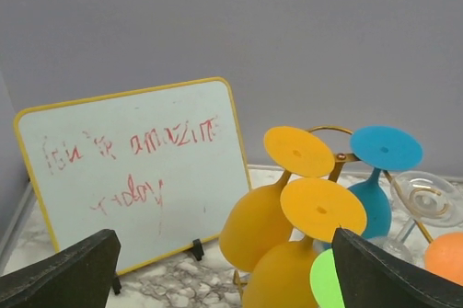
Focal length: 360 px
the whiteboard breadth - 34 centimeters
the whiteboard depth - 59 centimeters
